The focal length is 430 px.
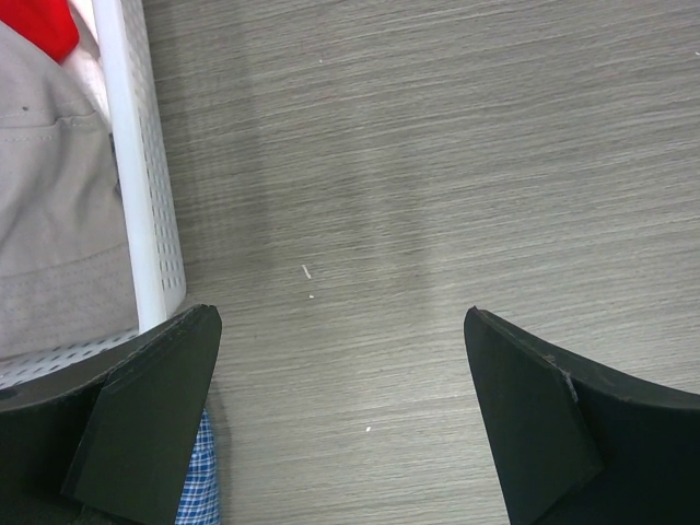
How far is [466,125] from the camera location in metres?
0.291

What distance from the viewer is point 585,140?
28.5cm

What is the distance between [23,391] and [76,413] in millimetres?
14

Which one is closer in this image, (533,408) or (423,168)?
(533,408)

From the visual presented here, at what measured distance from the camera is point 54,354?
0.254 meters

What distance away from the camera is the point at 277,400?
0.307m

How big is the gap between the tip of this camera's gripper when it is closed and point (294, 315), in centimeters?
15.9

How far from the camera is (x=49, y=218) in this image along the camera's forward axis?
0.762ft

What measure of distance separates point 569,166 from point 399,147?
114 millimetres

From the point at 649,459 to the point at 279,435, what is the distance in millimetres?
281

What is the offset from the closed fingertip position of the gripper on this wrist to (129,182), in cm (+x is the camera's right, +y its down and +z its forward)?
(-9.9, -5.7, 4.9)

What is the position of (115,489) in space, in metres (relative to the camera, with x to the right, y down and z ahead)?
(-0.046, 0.044, 0.083)

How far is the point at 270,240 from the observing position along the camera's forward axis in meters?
0.303

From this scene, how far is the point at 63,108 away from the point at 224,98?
4.25 inches

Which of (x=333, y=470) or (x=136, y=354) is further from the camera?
(x=333, y=470)

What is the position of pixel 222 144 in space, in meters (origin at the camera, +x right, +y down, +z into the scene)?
(-0.091, -0.085, 0.304)

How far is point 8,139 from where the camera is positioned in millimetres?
204

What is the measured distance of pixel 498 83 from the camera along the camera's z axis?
288 millimetres

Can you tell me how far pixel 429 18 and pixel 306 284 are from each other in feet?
0.660

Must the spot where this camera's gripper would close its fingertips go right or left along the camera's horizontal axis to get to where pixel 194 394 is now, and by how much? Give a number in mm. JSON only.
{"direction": "left", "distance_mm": 43}

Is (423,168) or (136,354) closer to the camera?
(136,354)

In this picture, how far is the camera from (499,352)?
0.385 ft

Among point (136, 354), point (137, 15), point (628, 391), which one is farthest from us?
point (137, 15)

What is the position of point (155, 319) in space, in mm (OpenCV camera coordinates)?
(-91, 26, 200)

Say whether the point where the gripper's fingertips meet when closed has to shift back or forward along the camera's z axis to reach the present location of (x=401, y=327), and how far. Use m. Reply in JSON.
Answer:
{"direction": "forward", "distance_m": 0.149}

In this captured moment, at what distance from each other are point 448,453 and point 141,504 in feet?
0.812

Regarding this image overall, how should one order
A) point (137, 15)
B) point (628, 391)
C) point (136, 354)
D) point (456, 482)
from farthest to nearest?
point (456, 482) > point (137, 15) > point (136, 354) > point (628, 391)
